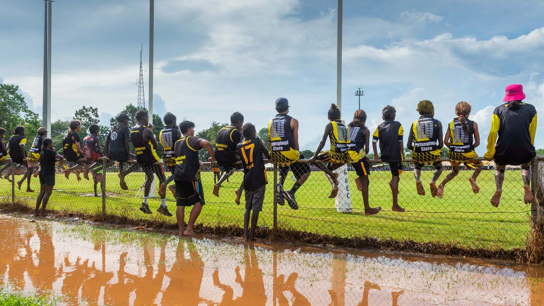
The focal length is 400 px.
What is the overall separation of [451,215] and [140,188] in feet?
29.9

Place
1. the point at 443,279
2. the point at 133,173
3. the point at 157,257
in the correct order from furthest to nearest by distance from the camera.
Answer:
the point at 133,173 → the point at 157,257 → the point at 443,279

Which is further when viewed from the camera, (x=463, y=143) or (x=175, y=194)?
(x=175, y=194)

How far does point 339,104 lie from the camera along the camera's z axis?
11.6m

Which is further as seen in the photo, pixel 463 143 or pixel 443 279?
pixel 463 143

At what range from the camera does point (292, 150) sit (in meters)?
7.45

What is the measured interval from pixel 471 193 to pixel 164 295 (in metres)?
18.2

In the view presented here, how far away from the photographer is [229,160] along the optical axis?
794 cm

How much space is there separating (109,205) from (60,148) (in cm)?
7306

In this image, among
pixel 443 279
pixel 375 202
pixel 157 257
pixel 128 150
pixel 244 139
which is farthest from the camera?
pixel 375 202

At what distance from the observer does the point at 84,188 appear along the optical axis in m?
19.3

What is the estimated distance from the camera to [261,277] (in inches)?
211

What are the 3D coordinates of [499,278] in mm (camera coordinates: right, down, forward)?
(3098, 1704, 5418)

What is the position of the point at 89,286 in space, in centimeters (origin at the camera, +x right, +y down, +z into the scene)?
(-225, 165, 490)

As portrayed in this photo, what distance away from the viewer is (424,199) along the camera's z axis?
15.8m

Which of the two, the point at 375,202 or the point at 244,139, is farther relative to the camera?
the point at 375,202

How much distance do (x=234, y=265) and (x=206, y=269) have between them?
45cm

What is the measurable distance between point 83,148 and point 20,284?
259 inches

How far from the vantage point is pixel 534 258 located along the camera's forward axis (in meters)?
6.02

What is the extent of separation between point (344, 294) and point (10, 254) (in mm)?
5484

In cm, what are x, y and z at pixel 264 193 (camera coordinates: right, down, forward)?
(-15, 77, 767)

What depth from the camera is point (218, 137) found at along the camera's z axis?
7941 mm

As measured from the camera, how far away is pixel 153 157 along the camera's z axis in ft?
29.3
